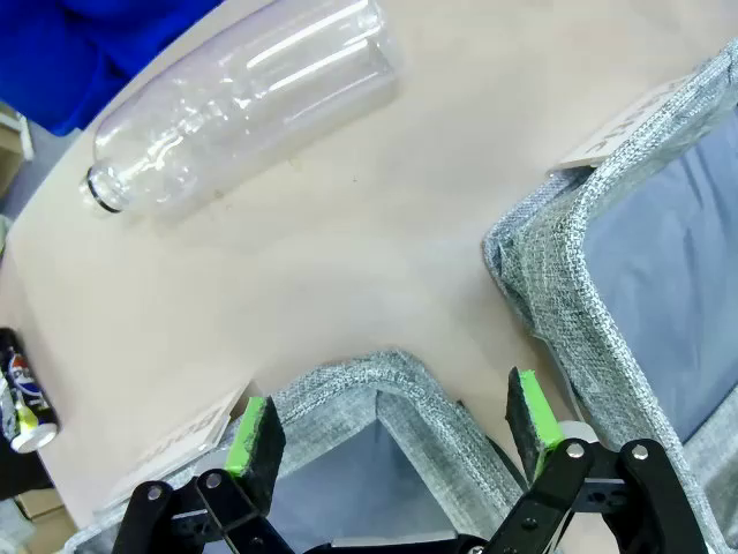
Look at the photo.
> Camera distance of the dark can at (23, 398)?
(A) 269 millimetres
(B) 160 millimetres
(A)
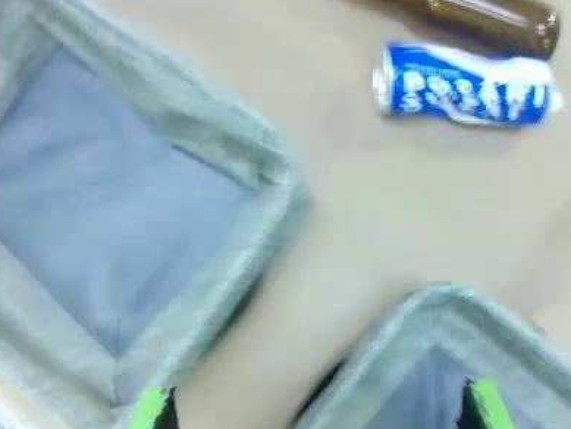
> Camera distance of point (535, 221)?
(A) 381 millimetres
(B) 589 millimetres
(A)
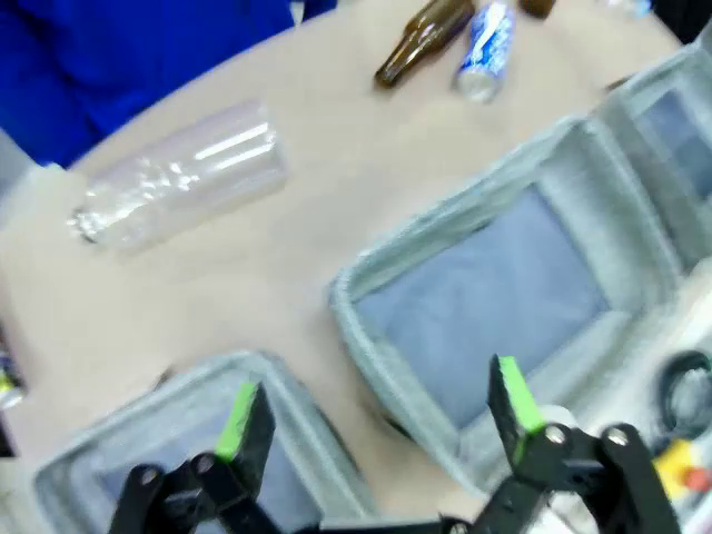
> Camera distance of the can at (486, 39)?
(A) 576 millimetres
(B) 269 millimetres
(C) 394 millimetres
(C)
